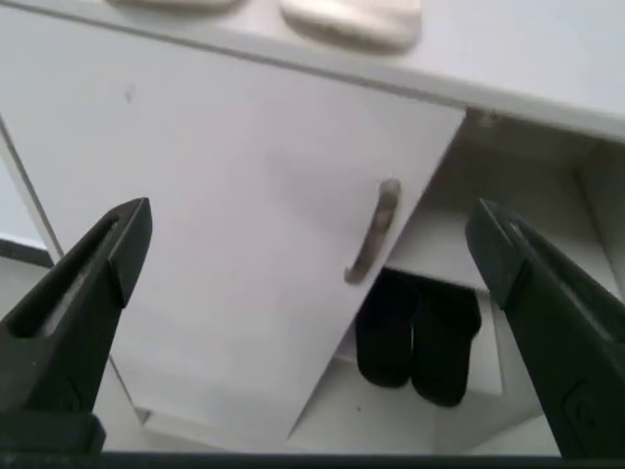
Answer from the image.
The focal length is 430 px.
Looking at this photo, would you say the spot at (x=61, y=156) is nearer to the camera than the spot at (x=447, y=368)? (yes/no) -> yes
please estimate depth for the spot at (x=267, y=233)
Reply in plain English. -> The camera depth at the spot at (x=267, y=233) is 31.6 cm.
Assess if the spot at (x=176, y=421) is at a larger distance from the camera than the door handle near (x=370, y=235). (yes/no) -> yes
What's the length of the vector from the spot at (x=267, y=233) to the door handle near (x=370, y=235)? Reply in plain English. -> Going straight from the spot at (x=267, y=233) to the door handle near (x=370, y=235) covers 7.7 cm.
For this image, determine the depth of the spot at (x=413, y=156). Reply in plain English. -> From the lens, the spot at (x=413, y=156) is about 24.7 cm away.
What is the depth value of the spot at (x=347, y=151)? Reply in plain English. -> The spot at (x=347, y=151) has a depth from the camera of 25.0 cm.
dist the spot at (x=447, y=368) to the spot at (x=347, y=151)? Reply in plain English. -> The spot at (x=347, y=151) lies at a distance from the spot at (x=447, y=368) of about 48.6 cm.
